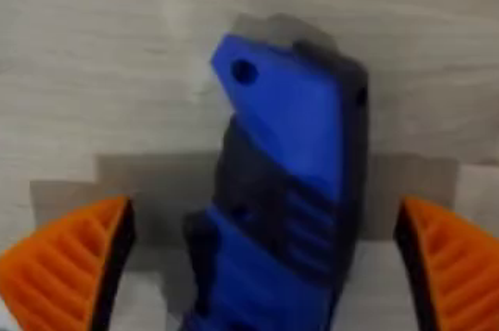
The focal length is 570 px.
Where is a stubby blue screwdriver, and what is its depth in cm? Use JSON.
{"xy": [274, 239], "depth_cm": 17.4}
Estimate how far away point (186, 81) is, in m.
0.190
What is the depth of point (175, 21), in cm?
18.2
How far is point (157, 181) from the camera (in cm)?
20.4
